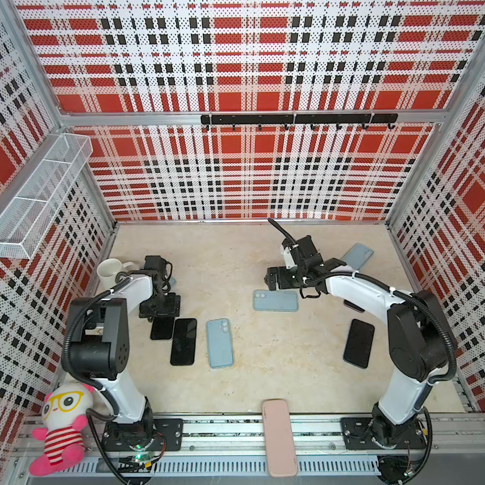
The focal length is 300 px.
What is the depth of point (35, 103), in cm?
83.2
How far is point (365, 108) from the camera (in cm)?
90.9
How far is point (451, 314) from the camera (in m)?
0.94
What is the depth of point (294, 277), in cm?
80.1
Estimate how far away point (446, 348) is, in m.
0.44
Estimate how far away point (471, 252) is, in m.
0.85
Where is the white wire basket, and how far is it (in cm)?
(15, 233), 69.5 cm
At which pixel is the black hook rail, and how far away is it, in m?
(363, 119), 0.899 m
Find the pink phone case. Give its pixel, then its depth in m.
(279, 441), 0.724 m
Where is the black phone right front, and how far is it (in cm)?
(354, 349), 90.4 cm
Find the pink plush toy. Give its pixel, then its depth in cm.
(62, 435), 69.6 cm
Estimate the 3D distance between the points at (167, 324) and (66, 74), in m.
0.78
